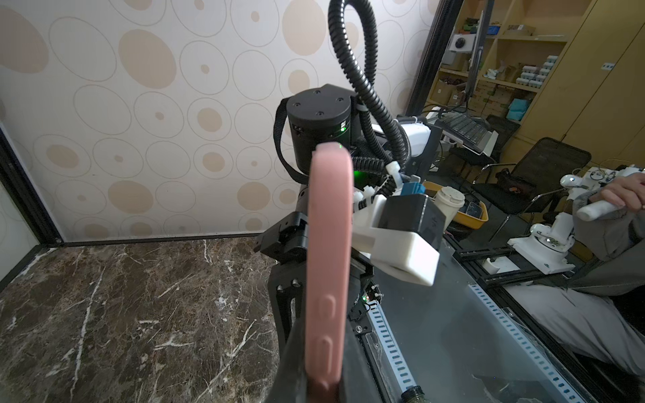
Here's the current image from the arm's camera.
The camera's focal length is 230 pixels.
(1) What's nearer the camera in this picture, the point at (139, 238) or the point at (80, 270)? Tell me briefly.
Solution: The point at (80, 270), I think.
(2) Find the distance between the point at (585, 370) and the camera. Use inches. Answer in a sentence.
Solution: The depth is 21.9 inches.
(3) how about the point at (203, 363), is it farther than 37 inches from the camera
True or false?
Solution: False.
